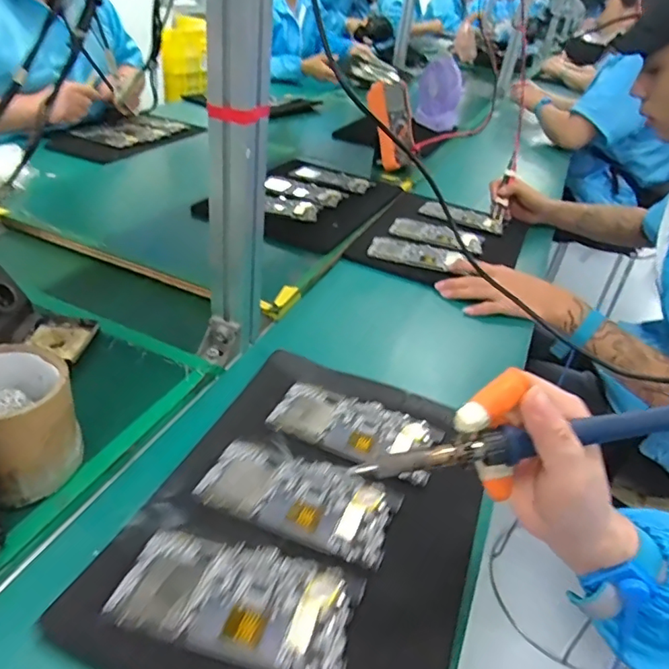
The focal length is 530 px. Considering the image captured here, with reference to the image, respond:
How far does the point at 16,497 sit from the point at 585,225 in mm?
1037

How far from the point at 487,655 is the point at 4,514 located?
3.661ft

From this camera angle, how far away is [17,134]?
1.064m

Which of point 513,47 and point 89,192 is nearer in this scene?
point 89,192

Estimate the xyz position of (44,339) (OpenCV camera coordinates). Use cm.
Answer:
(-29.7, 0.5, 54.4)

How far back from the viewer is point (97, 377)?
52.2 cm

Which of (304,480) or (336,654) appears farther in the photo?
(304,480)

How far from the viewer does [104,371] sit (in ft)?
1.740

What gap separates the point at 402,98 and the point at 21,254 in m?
0.821

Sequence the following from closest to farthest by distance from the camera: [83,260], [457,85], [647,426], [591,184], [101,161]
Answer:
1. [647,426]
2. [83,260]
3. [101,161]
4. [457,85]
5. [591,184]

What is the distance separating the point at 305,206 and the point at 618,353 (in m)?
0.525

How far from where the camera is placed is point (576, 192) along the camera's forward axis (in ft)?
5.767

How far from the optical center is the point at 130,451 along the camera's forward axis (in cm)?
46.1

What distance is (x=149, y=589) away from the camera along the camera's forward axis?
1.155ft

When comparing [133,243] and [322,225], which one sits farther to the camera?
[133,243]

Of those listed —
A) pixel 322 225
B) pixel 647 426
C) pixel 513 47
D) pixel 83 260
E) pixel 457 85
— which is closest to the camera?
pixel 647 426

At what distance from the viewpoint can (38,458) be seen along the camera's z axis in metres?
0.382

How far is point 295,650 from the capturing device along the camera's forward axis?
1.066 feet

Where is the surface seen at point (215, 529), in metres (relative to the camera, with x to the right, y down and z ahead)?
(-0.089, 0.147, 0.399)

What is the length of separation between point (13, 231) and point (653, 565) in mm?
830

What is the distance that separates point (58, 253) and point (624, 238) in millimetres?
1053

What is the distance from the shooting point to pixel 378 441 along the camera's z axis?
1.632ft

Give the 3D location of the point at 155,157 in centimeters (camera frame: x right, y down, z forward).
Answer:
(-37.6, -37.0, 111.1)
